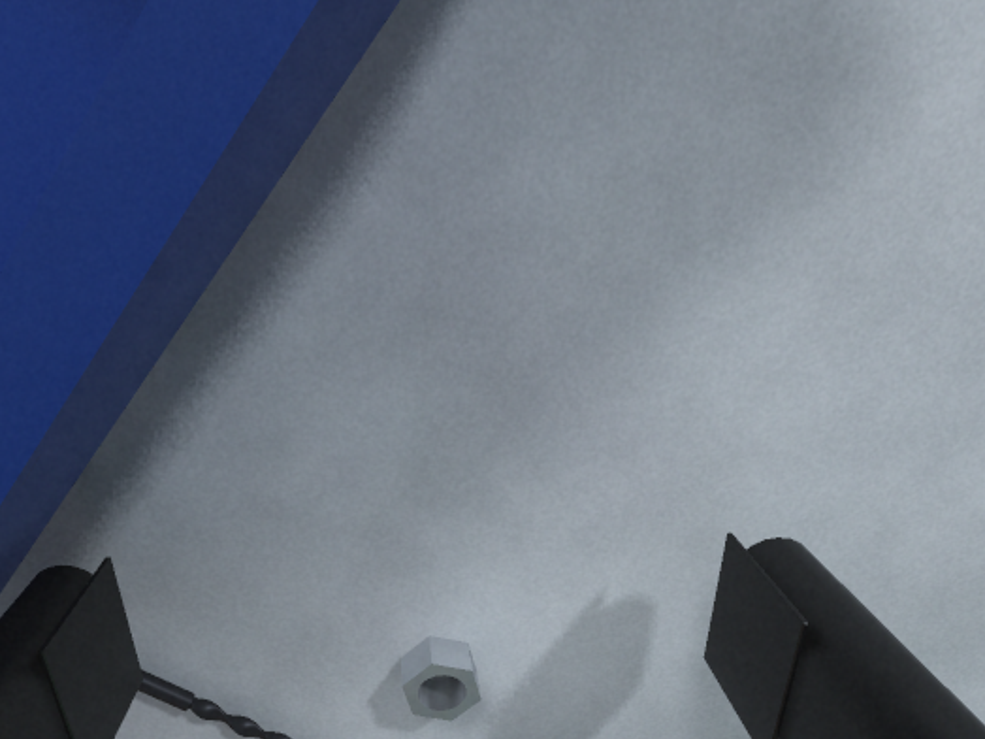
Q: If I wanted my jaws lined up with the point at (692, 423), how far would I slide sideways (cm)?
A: Should be 4.3 cm to the right.
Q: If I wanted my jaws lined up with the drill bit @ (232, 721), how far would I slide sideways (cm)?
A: Should be 3.5 cm to the left.
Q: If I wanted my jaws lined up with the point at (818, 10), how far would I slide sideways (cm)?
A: Should be 4.8 cm to the right.
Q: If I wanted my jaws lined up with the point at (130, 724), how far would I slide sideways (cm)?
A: Should be 5.6 cm to the left.
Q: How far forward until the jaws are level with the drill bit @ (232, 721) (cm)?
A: About 1.0 cm.
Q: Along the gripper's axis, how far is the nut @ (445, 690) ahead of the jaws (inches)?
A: Around 0.4 in forward.
